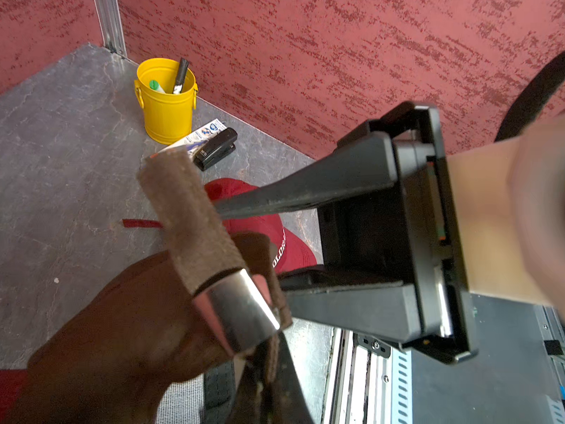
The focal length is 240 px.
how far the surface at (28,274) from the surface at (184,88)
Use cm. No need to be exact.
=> Roughly 37 cm.
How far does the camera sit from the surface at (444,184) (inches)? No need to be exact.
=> 4 in or so.
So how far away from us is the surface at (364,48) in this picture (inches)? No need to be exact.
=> It's about 18 in away.
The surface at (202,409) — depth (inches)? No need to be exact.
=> Close to 12 in.
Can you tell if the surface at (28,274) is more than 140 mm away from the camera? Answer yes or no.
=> Yes
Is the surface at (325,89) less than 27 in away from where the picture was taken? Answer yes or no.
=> Yes
